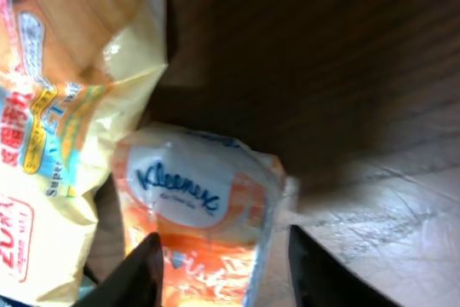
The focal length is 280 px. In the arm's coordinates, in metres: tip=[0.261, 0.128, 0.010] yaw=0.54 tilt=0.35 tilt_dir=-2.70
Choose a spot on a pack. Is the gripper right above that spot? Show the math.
Pack: pixel (204, 213)
Spot straight below the gripper: (217, 253)
Offset right in the image ≈ -0.003 m
Offset up in the image ≈ 0.018 m
Image right, in the arm's axes = (cos(yaw), sin(yaw)) = (cos(0.54), sin(0.54)) = (0.858, 0.514)
Image up, in the arm's axes = (-sin(yaw), cos(yaw)) = (-0.514, 0.858)
Move = offset right × image right + offset up × image up = -0.003 × (0.858, 0.514) + 0.018 × (-0.514, 0.858) = (-0.012, 0.014) m
Target = tip + move = (0.261, 0.128) + (-0.012, 0.014) = (0.249, 0.142) m
Distance to move = √((-0.012)² + 0.014²) = 0.018 m
Lined up (within 0.02 m)? 0.018 < 0.02, so yes
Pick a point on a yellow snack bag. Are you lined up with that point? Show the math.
Yellow snack bag: pixel (25, 128)
Spot straight below the gripper: (217, 253)
Offset right in the image ≈ -0.070 m
Offset up in the image ≈ 0.039 m
Image right, in the arm's axes = (cos(yaw), sin(yaw)) = (cos(0.54), sin(0.54)) = (0.858, 0.514)
Image up, in the arm's axes = (-sin(yaw), cos(yaw)) = (-0.514, 0.858)
Move = offset right × image right + offset up × image up = -0.070 × (0.858, 0.514) + 0.039 × (-0.514, 0.858) = (-0.080, -0.003) m
Target = tip + move = (0.261, 0.128) + (-0.080, -0.003) = (0.181, 0.125) m
Distance to move = √((-0.080)² + (-0.003)²) = 0.080 m
Lined up (within 0.02 m)? 0.080 ≥ 0.02, so no
